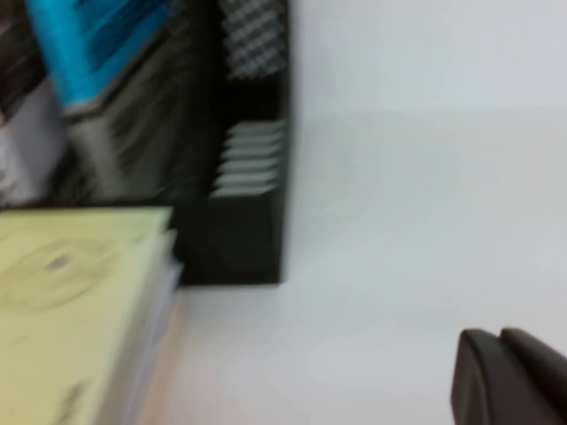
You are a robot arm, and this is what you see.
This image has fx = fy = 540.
The depth of pixel x=238, y=137 is 583mm.
The estimated depth of pixel x=381, y=150 from the camera is 553mm.
Ranking pixel x=239, y=347 and pixel x=438, y=33 by depth, the farther comes out as pixel x=438, y=33.
Pixel x=201, y=16 appears at a camera distance of 546mm.
Of pixel x=95, y=343 and pixel x=152, y=214, the camera is farther from pixel x=152, y=214.
Pixel x=239, y=347 and pixel x=238, y=137 are 270mm apart.
The direct distance between pixel x=381, y=150 and pixel x=201, y=16 works out to 227mm.
